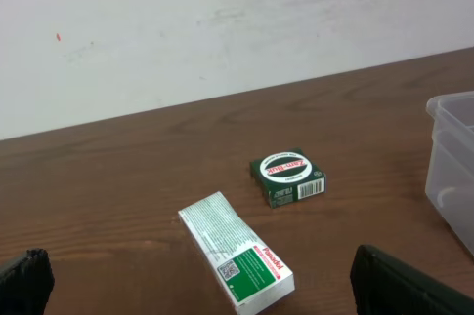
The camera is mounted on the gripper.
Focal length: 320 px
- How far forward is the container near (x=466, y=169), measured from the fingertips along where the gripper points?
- Around 0.140 m to go.
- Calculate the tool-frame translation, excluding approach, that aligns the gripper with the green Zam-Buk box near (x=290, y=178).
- It's 0.103 m right and 0.102 m down in the gripper's frame.
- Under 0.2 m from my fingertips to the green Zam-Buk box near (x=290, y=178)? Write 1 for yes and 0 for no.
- 0
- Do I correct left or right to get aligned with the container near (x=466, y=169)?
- Confirmed: right.
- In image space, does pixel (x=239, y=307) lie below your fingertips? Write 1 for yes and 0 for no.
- 1.
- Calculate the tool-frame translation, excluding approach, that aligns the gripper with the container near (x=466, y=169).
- Aligning the claw with the container near (x=466, y=169) in the end effector's frame takes 0.210 m right and 0.047 m down.
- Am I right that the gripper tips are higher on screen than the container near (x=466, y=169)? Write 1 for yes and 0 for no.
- 0.
